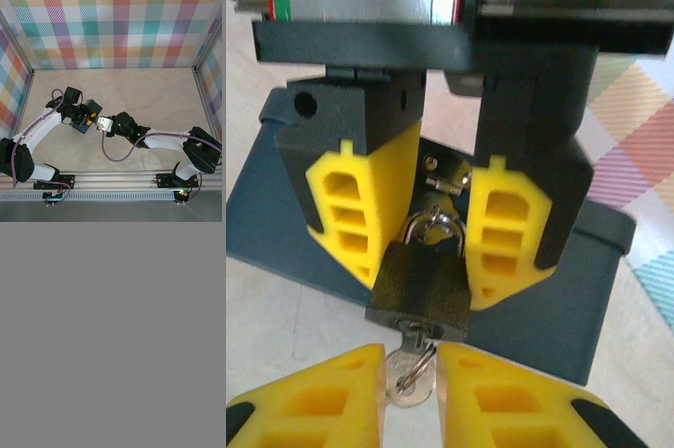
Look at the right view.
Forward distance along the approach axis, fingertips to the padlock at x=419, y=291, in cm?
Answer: approximately 2.5 cm
